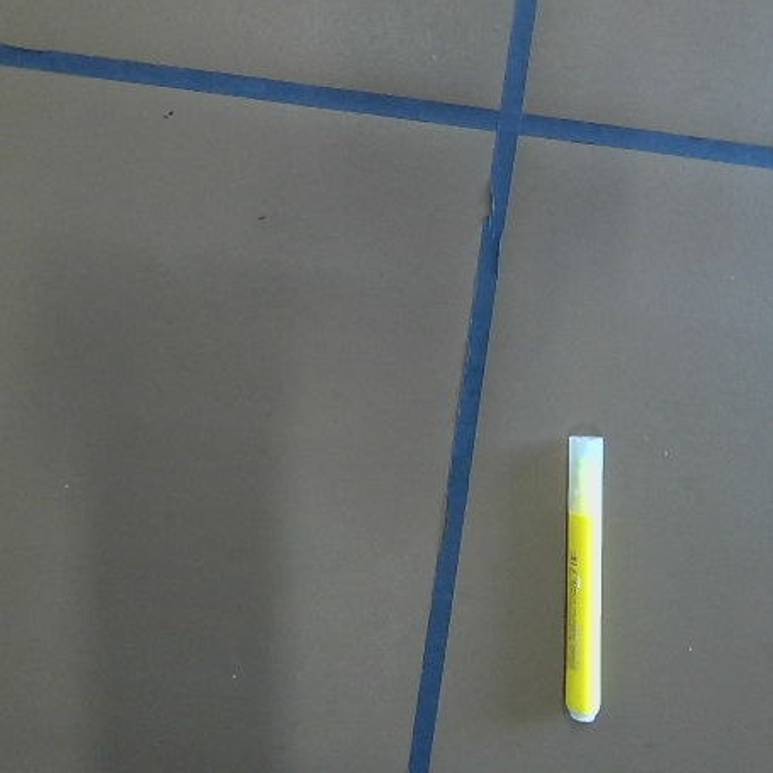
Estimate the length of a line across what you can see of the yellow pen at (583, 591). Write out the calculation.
True size ≈ 13.4 cm
Opposite edges: (582, 721), (585, 437)
Size in the image = √((585 - 582)² + (721 - 437)²) = 284 px
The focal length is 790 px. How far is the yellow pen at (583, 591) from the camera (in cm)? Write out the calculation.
Depth = focal length · true size / size in the image = 790 · 13.4 / 284 = 37.3 cm
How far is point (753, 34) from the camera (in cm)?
37.1
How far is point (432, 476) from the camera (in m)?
0.38
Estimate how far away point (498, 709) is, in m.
0.38
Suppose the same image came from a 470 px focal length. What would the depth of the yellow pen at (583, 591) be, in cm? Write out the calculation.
Depth = focal length · true size / size in the image = 470 · 13.4 / 284 = 22.2 cm
